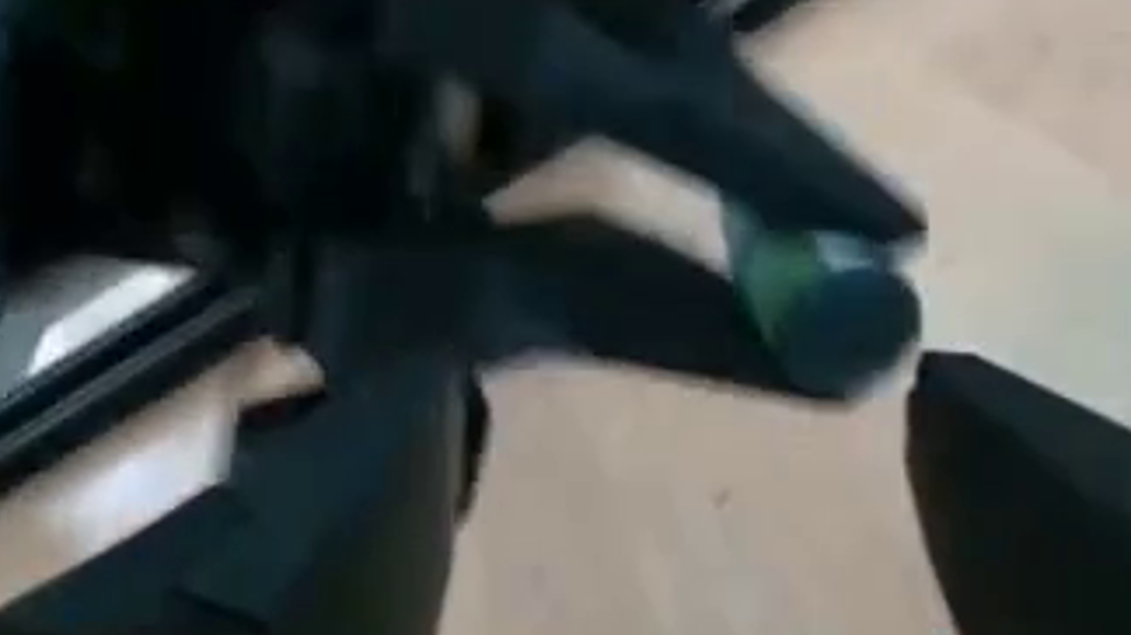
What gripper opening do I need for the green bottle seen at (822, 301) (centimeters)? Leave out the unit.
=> 2.4
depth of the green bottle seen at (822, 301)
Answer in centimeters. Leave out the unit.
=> 14.1
